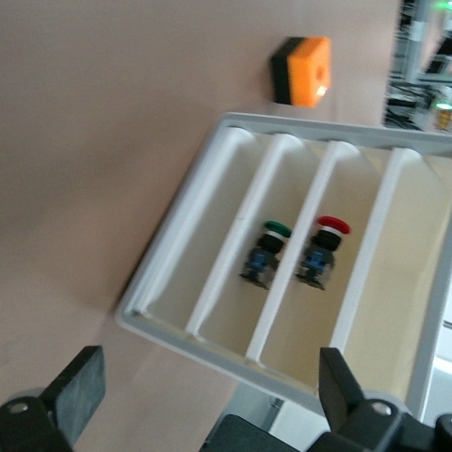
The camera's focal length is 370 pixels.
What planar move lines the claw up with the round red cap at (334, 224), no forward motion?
12.2 centimetres right, 4.7 centimetres up.
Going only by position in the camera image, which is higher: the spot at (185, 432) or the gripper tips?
The gripper tips.
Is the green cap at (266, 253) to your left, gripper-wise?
No.
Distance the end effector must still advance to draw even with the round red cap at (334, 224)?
About 24.9 centimetres.
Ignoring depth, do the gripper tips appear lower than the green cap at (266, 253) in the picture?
Yes.
